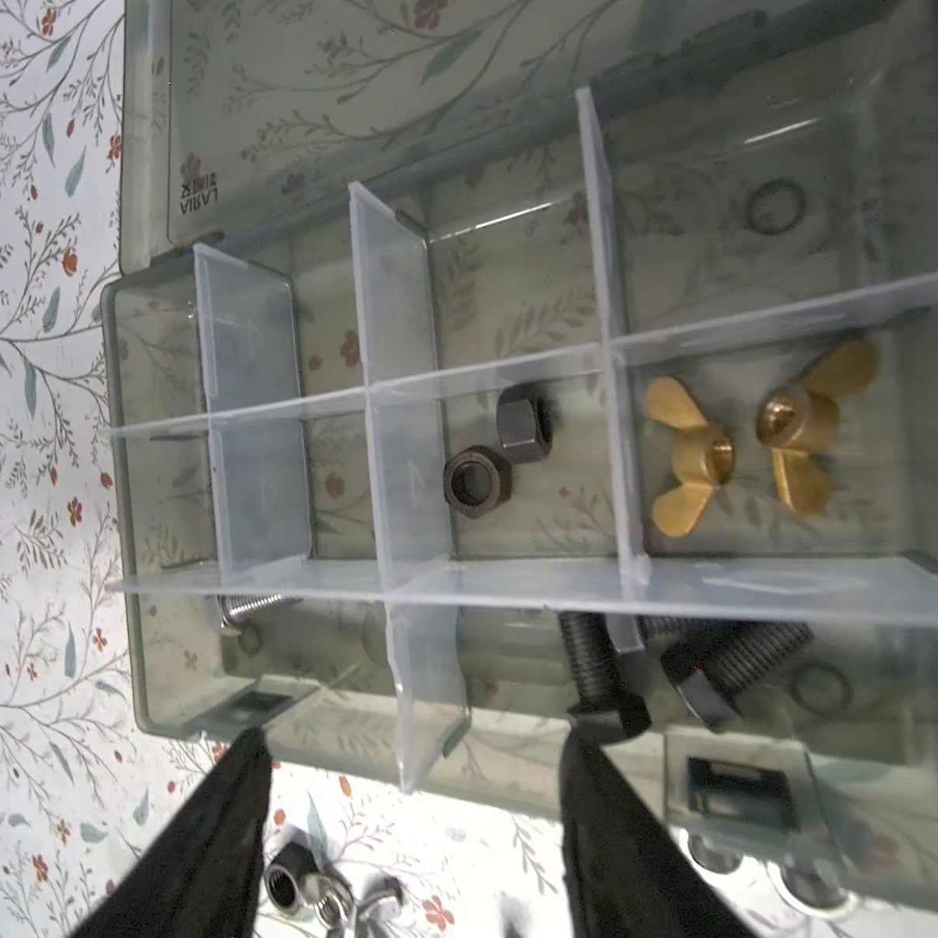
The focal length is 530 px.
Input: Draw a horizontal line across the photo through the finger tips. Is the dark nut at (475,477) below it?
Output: Nope.
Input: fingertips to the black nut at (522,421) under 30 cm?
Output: Yep.
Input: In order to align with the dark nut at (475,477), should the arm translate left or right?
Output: right
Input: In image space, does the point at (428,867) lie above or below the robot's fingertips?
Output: Below.
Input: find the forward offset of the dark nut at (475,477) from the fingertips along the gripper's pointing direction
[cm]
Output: 12.2
